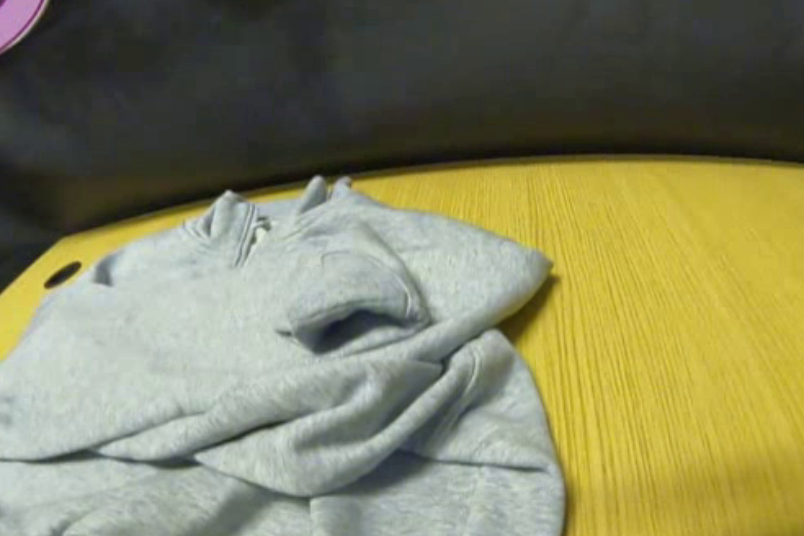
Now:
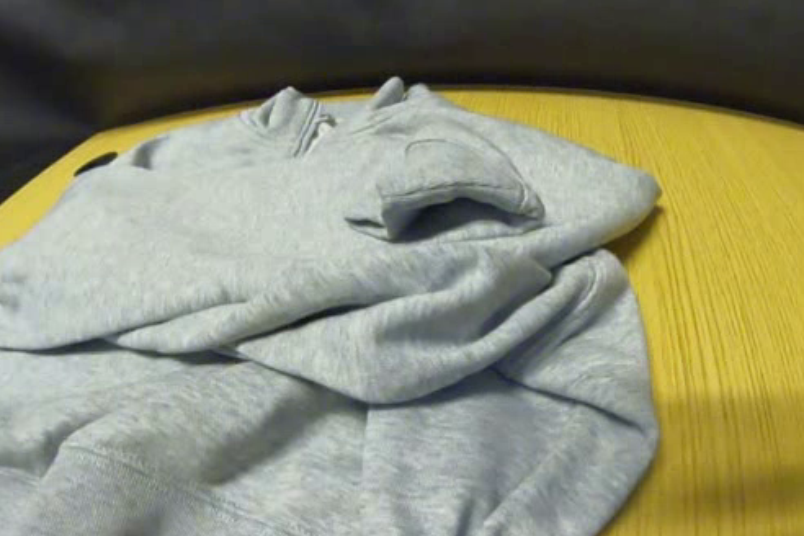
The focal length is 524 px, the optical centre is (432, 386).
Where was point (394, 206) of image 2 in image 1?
[302, 328]
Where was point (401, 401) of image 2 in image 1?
[325, 492]
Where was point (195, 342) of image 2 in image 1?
[160, 452]
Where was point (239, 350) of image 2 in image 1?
[196, 457]
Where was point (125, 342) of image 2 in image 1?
[105, 452]
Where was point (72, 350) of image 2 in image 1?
[63, 459]
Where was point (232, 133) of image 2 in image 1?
[179, 244]
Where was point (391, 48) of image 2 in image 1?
[314, 142]
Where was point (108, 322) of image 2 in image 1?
[89, 437]
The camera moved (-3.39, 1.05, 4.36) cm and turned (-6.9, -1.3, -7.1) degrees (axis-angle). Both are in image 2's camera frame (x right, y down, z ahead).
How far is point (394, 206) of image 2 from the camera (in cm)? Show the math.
Same point in image 1: (302, 328)
Lens distortion: too large to triangulate
Depth: about 18.7 cm
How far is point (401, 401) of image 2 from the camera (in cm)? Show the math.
Same point in image 1: (325, 492)
Lens distortion: too large to triangulate
Depth: about 17.3 cm
